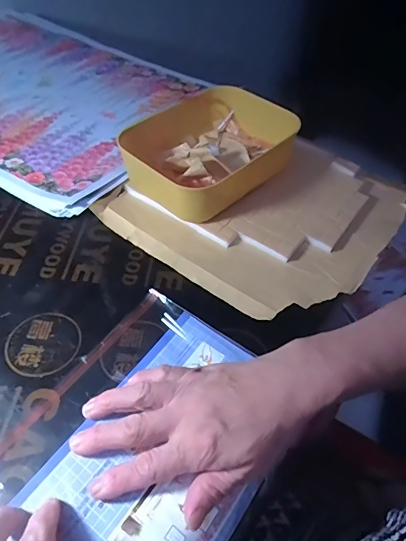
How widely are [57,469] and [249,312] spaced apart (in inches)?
7.91

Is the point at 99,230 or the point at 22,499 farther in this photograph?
the point at 99,230

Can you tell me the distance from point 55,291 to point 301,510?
0.373 meters

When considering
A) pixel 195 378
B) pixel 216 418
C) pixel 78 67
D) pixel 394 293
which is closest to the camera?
pixel 216 418

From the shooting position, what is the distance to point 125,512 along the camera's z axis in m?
0.283

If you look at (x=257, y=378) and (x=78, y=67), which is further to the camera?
(x=78, y=67)

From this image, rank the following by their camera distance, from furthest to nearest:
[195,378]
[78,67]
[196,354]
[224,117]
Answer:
[78,67], [224,117], [196,354], [195,378]

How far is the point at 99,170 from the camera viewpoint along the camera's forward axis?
508 mm

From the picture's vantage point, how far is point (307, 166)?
0.507 metres

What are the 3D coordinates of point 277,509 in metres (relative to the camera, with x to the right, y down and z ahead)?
(0.088, 0.280, 0.495)

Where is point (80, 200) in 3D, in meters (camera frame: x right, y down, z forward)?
(-0.135, -0.077, 0.464)

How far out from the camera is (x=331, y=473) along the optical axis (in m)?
0.681

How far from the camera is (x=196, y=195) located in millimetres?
411

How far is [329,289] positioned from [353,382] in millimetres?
139

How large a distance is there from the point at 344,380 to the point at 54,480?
21.3 centimetres

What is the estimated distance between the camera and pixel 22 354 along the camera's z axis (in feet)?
1.177

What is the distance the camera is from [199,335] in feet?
1.225

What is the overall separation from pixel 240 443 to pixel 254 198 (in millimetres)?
269

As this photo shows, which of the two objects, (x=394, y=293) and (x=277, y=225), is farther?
(x=394, y=293)

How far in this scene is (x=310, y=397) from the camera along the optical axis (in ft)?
0.934

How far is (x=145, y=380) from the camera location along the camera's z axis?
32.2 cm

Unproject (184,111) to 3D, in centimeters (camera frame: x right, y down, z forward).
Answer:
(-2.3, -19.2, 51.2)

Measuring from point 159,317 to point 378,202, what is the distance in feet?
0.988
